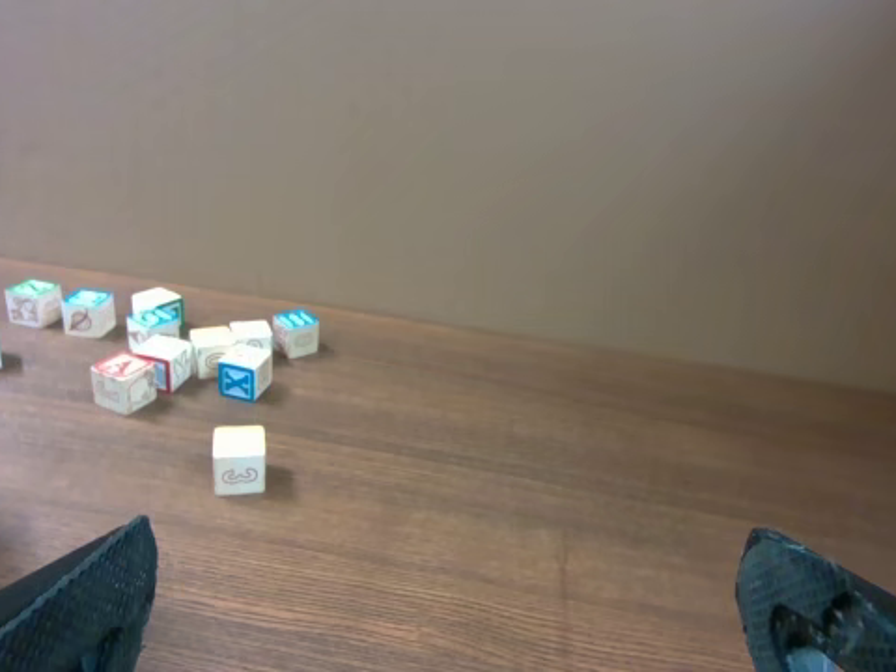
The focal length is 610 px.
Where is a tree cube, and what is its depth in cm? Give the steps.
Pixel: (124, 374)
Opposite edges: (120, 353), (127, 412)
Apparent span = √((127 - 120)² + (412 - 353)²) = 59 px
Actual span ≈ 4.3 cm
Depth = focal length × actual span / apparent span = 610 × 4.3 / 59 = 44.5 cm
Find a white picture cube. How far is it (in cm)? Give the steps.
Pixel: (239, 441)
Opposite edges: (238, 426), (238, 493)
Apparent span = 493 - 426 = 67 px
Actual span ≈ 4.0 cm
Depth = focal length × actual span / apparent span = 610 × 4.0 / 67 = 36.4 cm
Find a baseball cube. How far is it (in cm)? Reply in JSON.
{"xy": [32, 297], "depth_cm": 51.0}
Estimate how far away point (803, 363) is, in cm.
63.9
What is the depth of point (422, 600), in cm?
31.7
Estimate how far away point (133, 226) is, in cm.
62.3
